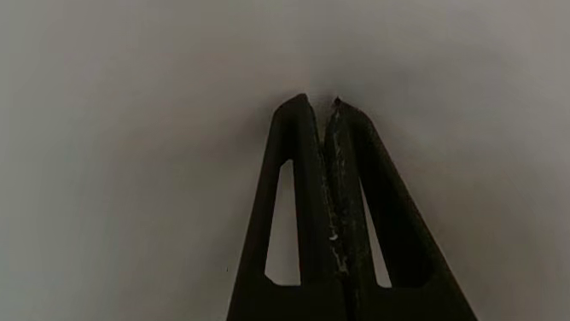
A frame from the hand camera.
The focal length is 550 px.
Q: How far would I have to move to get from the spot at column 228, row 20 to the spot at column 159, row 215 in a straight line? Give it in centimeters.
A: 5.8
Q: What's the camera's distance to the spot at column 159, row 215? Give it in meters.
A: 0.157
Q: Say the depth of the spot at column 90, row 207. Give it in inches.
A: 6.2
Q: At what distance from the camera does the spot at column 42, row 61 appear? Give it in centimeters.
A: 14.6
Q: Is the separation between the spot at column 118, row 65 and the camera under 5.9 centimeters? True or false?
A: false
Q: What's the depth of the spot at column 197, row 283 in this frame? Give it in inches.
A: 6.5
